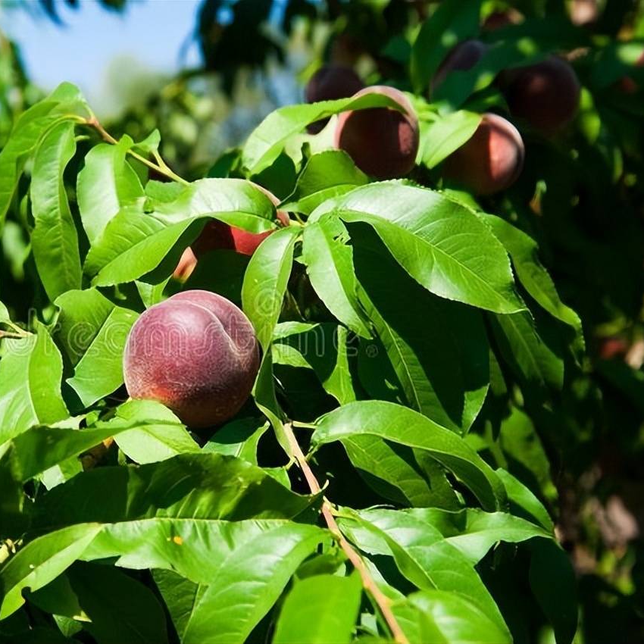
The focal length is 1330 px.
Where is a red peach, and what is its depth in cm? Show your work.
Pixel: (192, 357)
Opposite edges: (131, 329), (252, 383)
Size in the image = sqrt((252 - 131)^2 + (383 - 329)^2) = 133 px
Actual size: about 6.1 cm
Distance = focal length * actual size / size in the image = 1330 * 6.1 / 133 = 61.0 cm
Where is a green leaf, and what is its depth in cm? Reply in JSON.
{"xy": [5, 189], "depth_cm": 74.0}
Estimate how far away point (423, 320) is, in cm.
63.3
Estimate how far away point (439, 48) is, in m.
0.88
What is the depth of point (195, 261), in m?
0.69
